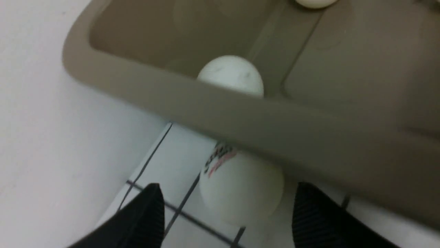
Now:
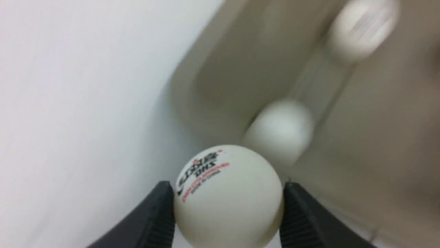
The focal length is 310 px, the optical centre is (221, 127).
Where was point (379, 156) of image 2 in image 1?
[364, 95]
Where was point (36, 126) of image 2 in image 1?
out of view
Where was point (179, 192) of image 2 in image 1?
on the gripper
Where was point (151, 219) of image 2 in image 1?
on the gripper
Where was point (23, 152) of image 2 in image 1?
out of view
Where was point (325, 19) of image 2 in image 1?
out of view
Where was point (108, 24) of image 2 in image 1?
out of view
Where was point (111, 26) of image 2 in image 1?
out of view
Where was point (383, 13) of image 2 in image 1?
out of view
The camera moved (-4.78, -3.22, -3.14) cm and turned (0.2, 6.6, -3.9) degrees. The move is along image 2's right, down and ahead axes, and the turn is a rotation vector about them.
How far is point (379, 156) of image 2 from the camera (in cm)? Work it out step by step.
Same point in image 1: (364, 95)
Lens distortion: small
Corrected for the turn = (364, 95) rotated by (-0.2, -6.6, 3.9) degrees = (324, 106)
Shift in x = 324 - 379 = -55 px
Pixels from centre = 324 - 221 = 103 px
Depth = (focal length * move right - pixels from centre * move ahead) / shift = (310 * (-4.78) - 103 * (-3.14)) / (-55) = (-1481.8 - (-323.42)) / (-55) = -1158.38 / (-55) = 21.1 cm
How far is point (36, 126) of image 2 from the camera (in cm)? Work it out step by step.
Same point in image 1: out of view, so can't triangulate
Estimated depth: about 21.7 cm
